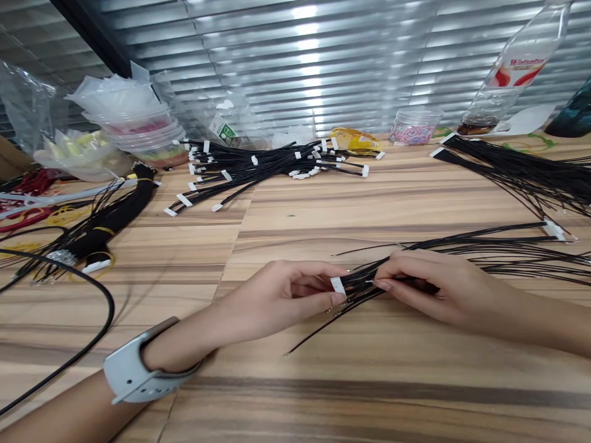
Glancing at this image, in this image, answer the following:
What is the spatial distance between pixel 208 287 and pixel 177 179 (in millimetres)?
327

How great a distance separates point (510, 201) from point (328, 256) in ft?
0.879

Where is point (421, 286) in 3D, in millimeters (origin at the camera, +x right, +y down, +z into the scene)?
(108, 74, 157)

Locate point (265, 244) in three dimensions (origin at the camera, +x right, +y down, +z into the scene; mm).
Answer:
(-38, 40, 256)

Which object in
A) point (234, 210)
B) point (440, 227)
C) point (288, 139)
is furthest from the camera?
point (288, 139)

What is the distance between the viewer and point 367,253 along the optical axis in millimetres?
219

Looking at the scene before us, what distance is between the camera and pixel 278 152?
0.388 meters

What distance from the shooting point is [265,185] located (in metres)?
0.354

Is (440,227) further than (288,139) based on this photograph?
No

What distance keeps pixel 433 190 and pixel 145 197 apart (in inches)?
19.33

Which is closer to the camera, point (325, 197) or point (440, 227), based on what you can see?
point (440, 227)

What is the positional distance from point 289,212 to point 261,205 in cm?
5.5

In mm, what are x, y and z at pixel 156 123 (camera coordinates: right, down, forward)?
(-263, -249, 392)

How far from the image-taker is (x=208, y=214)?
32.0 centimetres

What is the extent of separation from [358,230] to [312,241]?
0.063 metres

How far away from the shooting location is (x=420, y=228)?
0.760ft

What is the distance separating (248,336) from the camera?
0.450 feet

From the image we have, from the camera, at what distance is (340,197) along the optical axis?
29.7 centimetres

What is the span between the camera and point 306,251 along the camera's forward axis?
0.775ft

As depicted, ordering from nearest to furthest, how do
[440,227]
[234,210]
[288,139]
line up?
1. [440,227]
2. [234,210]
3. [288,139]

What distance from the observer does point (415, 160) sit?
33.9 centimetres

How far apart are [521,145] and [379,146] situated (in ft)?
0.833
